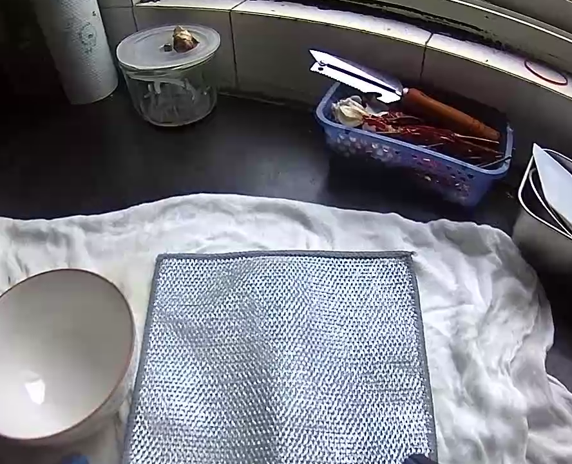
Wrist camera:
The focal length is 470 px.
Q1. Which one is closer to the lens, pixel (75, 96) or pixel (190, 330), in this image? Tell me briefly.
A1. Pixel (190, 330) is the nearer one.

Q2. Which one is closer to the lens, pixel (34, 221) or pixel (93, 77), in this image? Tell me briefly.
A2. Pixel (34, 221) is the nearer one.

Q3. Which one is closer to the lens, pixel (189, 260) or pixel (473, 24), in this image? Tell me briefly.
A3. Pixel (189, 260) is the nearer one.

